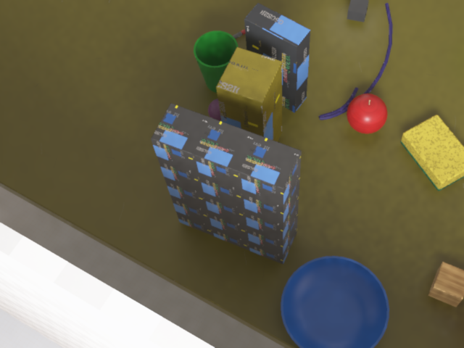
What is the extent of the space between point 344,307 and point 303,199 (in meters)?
0.18

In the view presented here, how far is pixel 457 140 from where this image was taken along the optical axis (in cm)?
109.5

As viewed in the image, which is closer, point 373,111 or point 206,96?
point 373,111

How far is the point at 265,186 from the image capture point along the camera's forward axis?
32.69 inches

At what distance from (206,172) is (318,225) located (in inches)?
10.93

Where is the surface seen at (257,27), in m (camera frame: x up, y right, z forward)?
(0.212, 0.037, 1.029)

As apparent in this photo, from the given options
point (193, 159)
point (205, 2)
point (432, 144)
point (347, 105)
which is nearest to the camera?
point (193, 159)

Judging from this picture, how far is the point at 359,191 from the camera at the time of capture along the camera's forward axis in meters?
1.10

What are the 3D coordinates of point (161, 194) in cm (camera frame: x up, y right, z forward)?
(-3.3, -11.2, 112.0)

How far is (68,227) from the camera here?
1.87 metres

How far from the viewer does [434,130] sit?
1.10m

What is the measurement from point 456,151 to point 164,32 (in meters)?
0.54

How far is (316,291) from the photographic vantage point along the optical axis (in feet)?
3.38

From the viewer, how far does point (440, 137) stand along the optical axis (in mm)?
1099

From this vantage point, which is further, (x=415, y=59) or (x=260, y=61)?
(x=415, y=59)

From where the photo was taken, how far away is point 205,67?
3.669ft

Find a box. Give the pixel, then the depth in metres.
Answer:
(230,181), 0.864 metres

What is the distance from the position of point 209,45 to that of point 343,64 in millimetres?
231
